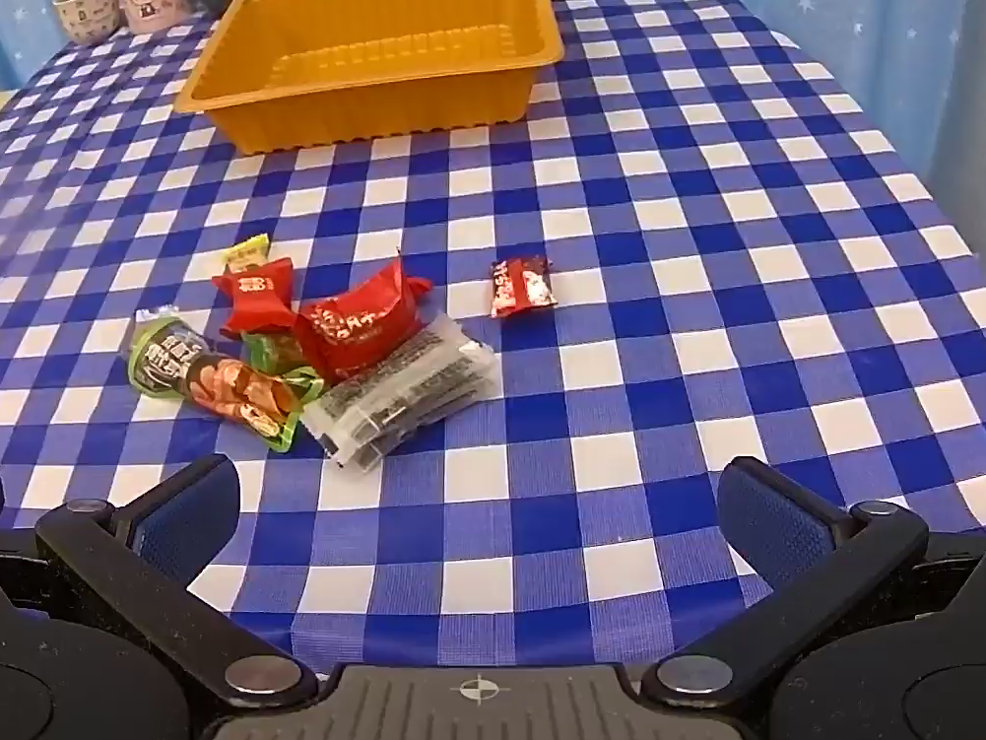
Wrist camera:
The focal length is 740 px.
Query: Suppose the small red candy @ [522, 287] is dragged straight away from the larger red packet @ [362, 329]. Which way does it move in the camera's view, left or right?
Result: right
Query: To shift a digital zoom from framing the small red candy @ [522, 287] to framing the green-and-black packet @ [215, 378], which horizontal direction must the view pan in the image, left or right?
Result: left
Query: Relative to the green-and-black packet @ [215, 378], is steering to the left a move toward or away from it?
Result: toward
